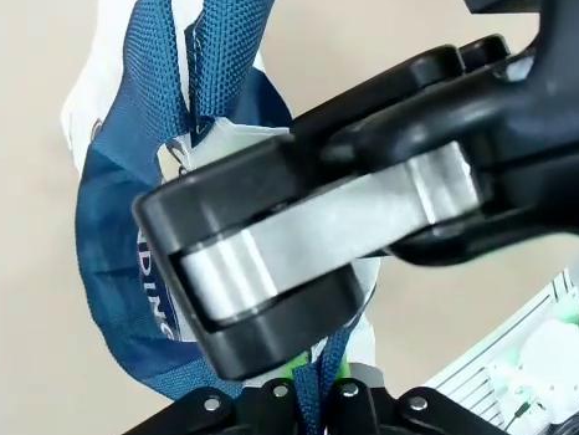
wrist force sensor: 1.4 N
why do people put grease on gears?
grease cuts down friction and wear so the gears run smoothly.
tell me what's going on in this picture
a black gripper is holding a strap of a fabric bag on a beige surface, with a big black mechanical part with a metal strip in front and a white slatted thing off to the right.
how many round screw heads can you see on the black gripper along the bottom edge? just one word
four
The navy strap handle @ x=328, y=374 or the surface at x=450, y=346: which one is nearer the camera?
The navy strap handle @ x=328, y=374
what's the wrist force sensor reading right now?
it's reading 1.4 N.
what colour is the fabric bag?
the bag is mostly blue, with some white.
